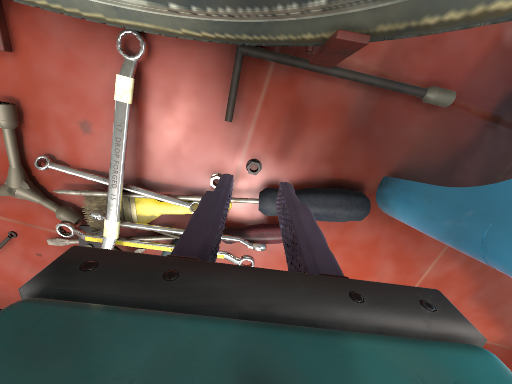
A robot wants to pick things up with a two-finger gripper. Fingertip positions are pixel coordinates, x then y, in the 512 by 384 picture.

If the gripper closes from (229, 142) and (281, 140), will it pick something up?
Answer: No

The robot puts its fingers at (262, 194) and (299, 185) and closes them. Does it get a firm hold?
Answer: No

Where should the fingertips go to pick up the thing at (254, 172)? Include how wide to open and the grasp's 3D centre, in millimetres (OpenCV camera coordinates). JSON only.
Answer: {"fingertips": [[238, 166], [270, 166]], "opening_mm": 38, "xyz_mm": [-2, -29, 262]}

